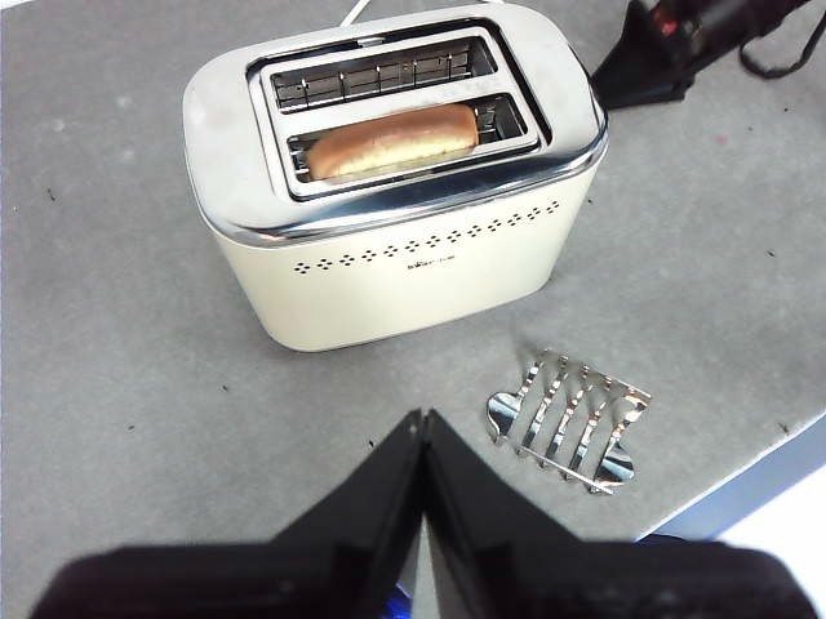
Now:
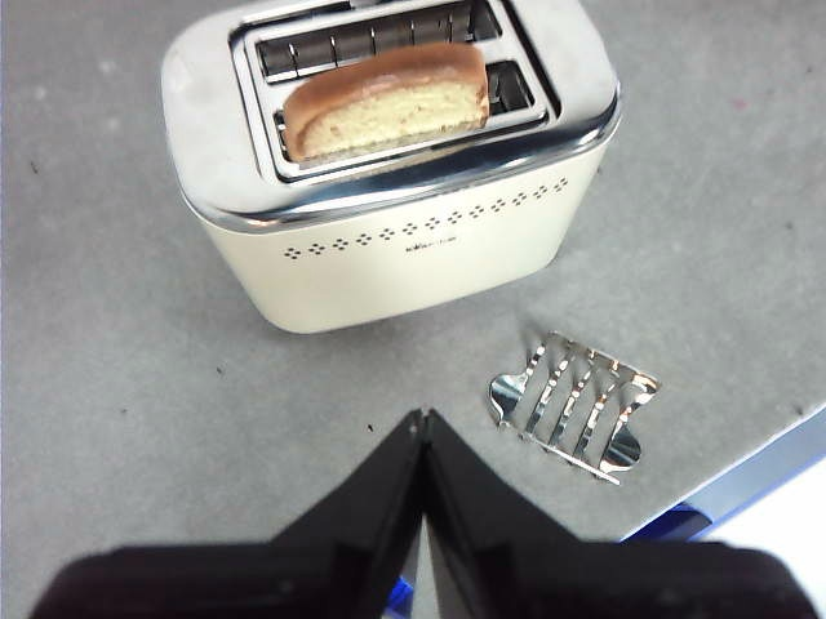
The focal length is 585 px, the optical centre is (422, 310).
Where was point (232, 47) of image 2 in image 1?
[249, 79]
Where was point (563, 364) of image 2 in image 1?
[556, 383]
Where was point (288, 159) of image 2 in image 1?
[301, 180]
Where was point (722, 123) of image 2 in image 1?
[704, 157]
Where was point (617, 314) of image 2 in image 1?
[609, 335]
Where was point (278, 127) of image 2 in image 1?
[291, 151]
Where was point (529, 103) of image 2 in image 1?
[523, 132]
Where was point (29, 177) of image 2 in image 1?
[45, 203]
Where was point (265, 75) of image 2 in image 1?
[278, 105]
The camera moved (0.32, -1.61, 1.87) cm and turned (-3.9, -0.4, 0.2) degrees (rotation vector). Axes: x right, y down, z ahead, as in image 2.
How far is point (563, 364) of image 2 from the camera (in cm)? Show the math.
Same point in image 1: (556, 383)
Lens distortion: small
With the camera's turn undone = (556, 383) rotated by (3.9, 0.4, -0.2) degrees = (560, 342)
Disparity in y = 342 - 364 = -22 px
Pixels from centre = 342 - 310 = 32 px
Depth = (focal length * move down - pixels from centre * move ahead) / disparity = (585 * (-1.61) - 32 * 1.87) / (-22) = (-941.85 - 59.84) / (-22) = -1001.69 / (-22) = 45.5 cm
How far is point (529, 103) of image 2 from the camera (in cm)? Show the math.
Same point in image 1: (523, 132)
Lens distortion: small
With the camera's turn undone = (523, 132) rotated by (3.9, 0.4, -0.2) degrees = (529, 87)
Disparity in y = 87 - 103 = -16 px
Pixels from centre = 87 - 310 = -223 px
Depth = (focal length * move down - pixels from centre * move ahead) / disparity = (585 * (-1.61) - (-223) * 1.87) / (-16) = (-941.85 - (-417.01)) / (-16) = -524.84 / (-16) = 32.8 cm
